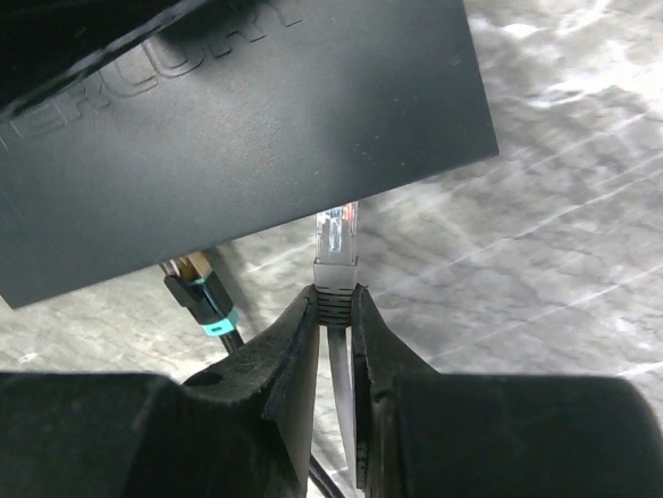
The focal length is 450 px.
Question: Quick check: how far is point <294, 43> from point <461, 207>? Measure in inches. Digits only.
Answer: 2.9

Question: Quick check: how far is point <75, 260> from point <484, 135>? Measure in inches. Digits only.
Answer: 4.7

Question: Quick check: how far is point <59, 332> from point <611, 165>? Measure in inches. Digits only.
Answer: 8.4

Question: Seen from the camera, which is farther off, point <59, 332> or point <611, 165>?
Answer: point <59, 332>

Question: Out of point <294, 43> and point <75, 260>, which is closer in?
Answer: point <294, 43>

Question: Along the viewing direction, how far away is point <484, 135>? Measure in inches. Digits only.
Answer: 4.1

Question: Could you estimate how far point <461, 207> is from the camera? Measure in inches. Digits only.
Answer: 5.5

